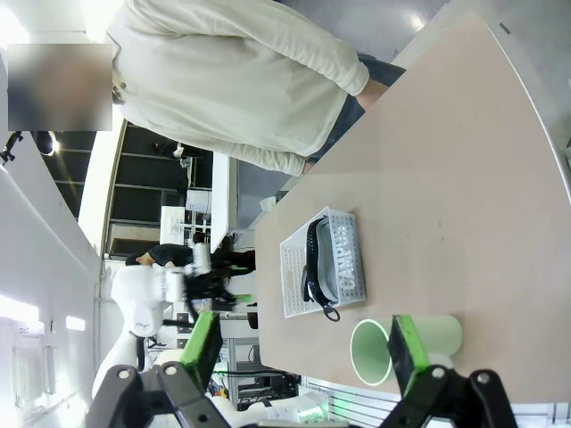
Now determine: the spot at [140, 87] or the cup at [437, 334], which is farther from the camera?
a: the spot at [140, 87]
b: the cup at [437, 334]
Answer: a
Depth order question: does the basket at [294, 277] come after the spot at [12, 168] going away from the camera?
a: No
b: Yes
Answer: a
The spot at [122, 184] nearer to the lens than the spot at [212, 20]?
a: No
b: Yes
Answer: a
Estimate depth: the spot at [302, 209].
a: 2.98 meters
b: 1.69 meters
c: 0.96 meters
Answer: c
